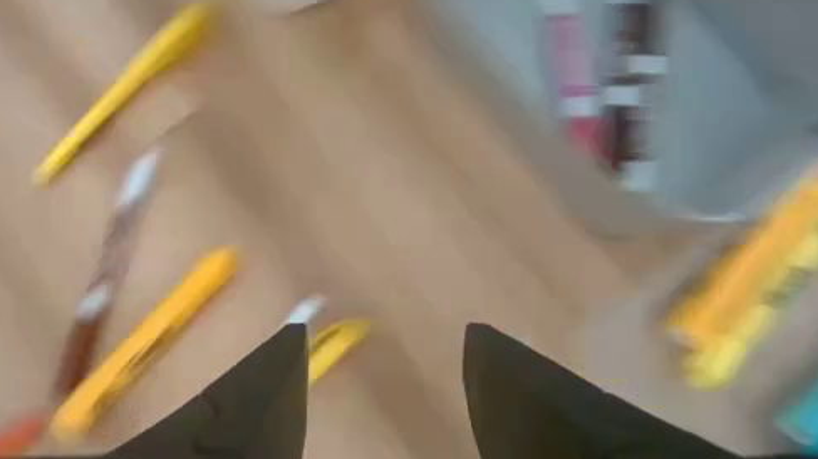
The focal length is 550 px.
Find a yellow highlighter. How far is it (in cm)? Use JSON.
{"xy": [181, 34], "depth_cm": 30.5}
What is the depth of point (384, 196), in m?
0.29
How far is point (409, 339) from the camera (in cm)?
28.0
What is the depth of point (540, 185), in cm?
28.9
